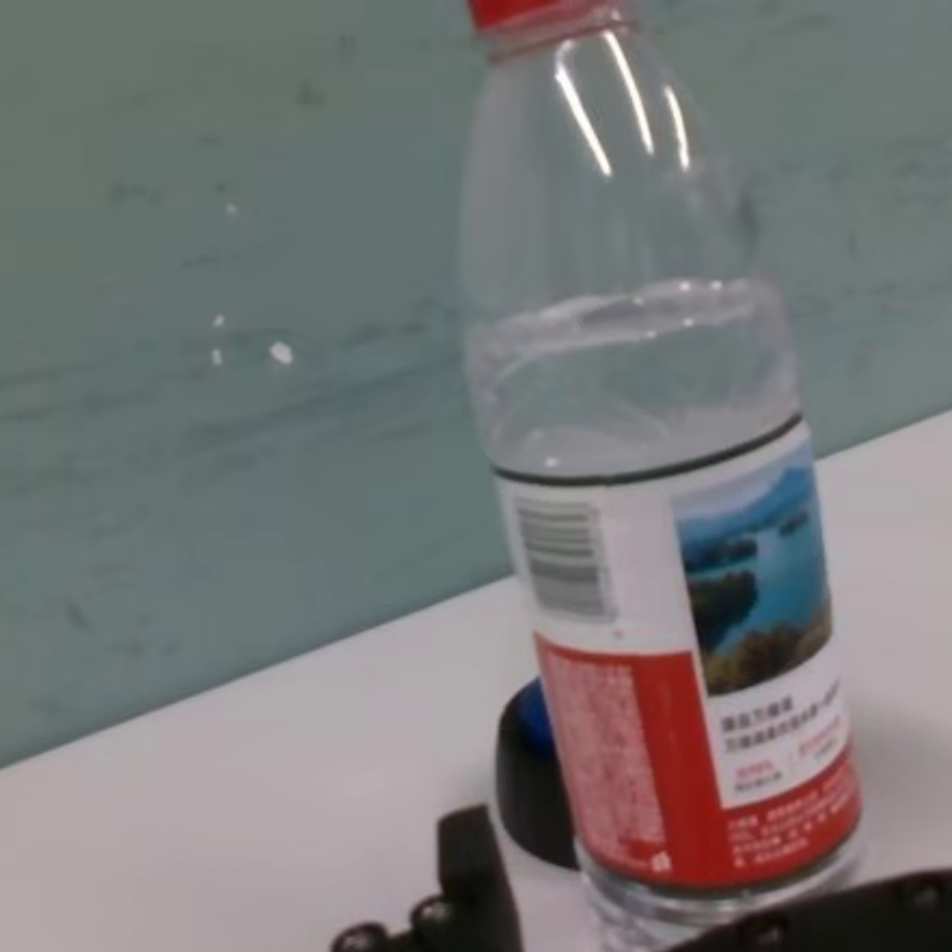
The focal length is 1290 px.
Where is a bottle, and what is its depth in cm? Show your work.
Pixel: (631, 361)
Opposite edges: (499, 490), (803, 423)
Size in pixels = √((803 - 499)² + (490 - 423)²) = 311 px
Actual size ≈ 6.0 cm
Distance from the camera = focal length × actual size / size in pixels = 1290 × 6.0 / 311 = 24.9 cm
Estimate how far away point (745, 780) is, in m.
0.258
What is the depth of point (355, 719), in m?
0.476
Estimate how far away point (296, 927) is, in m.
0.356
